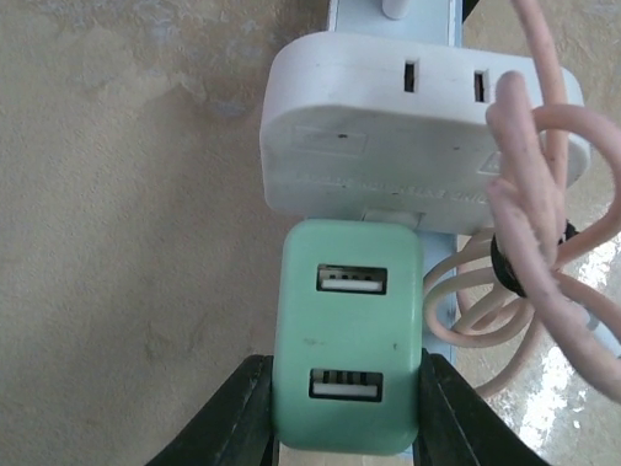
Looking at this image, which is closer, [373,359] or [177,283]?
[373,359]

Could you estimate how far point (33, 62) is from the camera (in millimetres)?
172

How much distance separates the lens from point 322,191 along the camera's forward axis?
0.106 meters

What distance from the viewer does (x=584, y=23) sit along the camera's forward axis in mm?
186

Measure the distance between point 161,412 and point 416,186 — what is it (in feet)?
0.349

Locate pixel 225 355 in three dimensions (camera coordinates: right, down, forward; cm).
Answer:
(-2.7, 3.9, 15.5)

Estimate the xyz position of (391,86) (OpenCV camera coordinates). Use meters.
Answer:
(0.014, -0.026, 0.083)

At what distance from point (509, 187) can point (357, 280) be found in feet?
0.103

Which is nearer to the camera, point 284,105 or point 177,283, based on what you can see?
point 284,105

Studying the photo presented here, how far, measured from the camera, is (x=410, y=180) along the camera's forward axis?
99mm

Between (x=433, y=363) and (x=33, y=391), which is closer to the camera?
(x=433, y=363)

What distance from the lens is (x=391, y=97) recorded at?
82mm

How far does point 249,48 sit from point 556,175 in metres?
0.134

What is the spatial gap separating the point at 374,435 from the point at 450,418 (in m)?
0.020

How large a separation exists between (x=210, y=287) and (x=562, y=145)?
11.7 centimetres

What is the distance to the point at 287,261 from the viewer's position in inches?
3.50

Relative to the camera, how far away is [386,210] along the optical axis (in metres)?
0.110

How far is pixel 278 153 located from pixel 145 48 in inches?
4.26

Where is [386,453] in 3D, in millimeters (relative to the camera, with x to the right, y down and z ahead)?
(13, 38, 83)

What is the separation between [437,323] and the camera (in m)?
0.113

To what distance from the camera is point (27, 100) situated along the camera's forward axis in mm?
169
